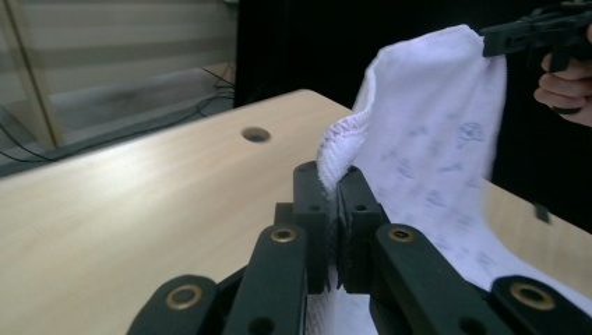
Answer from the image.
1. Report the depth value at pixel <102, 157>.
39.1 cm
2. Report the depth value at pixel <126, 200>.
34.4 cm
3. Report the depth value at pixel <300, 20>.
114.1 cm
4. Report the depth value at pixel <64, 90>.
124.6 cm
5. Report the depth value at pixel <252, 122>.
53.7 cm
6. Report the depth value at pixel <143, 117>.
159.8 cm
